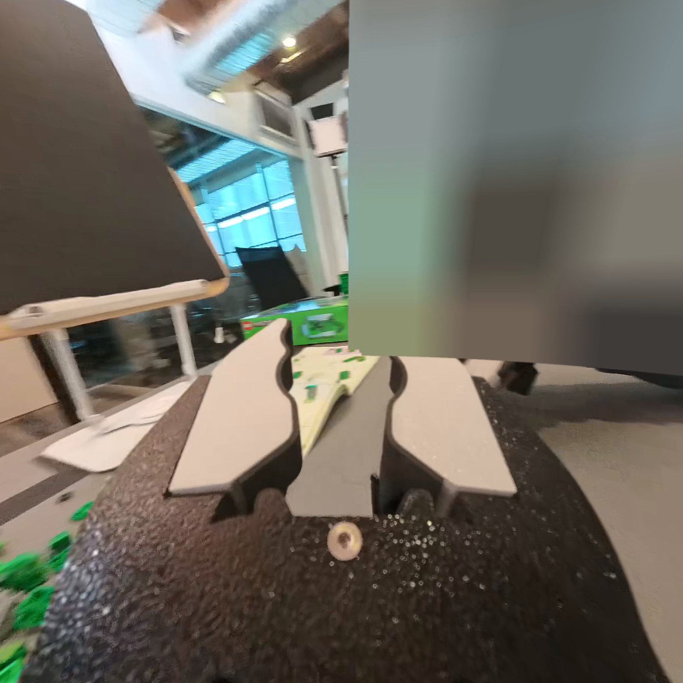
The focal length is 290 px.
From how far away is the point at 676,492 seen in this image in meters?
0.165

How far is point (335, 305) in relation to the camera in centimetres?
60.0

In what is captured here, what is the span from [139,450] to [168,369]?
11.828 ft

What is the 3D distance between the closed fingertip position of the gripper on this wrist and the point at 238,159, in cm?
545.1

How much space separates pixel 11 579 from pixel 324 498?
194 mm

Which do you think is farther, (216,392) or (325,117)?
(325,117)

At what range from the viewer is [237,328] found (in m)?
3.646

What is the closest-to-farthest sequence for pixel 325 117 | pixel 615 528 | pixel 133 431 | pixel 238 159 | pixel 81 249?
pixel 615 528 → pixel 81 249 → pixel 133 431 → pixel 325 117 → pixel 238 159

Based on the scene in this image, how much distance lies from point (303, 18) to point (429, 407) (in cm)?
340.3

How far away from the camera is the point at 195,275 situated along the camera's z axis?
44.2cm

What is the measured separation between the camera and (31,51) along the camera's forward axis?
0.356 m

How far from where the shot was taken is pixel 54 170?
33.5 cm

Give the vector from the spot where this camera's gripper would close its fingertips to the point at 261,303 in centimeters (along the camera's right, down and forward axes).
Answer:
(-38.8, -17.5, 124.7)

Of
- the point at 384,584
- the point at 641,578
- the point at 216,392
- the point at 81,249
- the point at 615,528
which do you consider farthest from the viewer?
the point at 81,249

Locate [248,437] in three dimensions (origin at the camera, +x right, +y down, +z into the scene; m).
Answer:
(-0.023, 0.024, 0.072)

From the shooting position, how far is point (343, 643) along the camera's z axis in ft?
0.129

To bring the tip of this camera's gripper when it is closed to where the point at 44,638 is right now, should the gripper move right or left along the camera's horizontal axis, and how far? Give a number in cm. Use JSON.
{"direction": "left", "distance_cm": 4.4}

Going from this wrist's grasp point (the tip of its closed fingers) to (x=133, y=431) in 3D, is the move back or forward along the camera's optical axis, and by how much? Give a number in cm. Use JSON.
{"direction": "forward", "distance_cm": 21.7}

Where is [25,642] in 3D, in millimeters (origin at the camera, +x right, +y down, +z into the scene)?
(-161, 154, 146)

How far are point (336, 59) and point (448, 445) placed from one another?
198.64 inches

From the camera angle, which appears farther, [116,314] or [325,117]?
[325,117]

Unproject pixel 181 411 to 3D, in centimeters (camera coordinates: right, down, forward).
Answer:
(-4.4, 1.9, 7.9)

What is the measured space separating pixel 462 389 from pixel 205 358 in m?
3.438

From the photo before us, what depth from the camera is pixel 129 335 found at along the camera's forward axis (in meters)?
3.287

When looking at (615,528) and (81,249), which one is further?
(81,249)

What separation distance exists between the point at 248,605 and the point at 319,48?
497.2 centimetres

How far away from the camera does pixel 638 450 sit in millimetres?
199
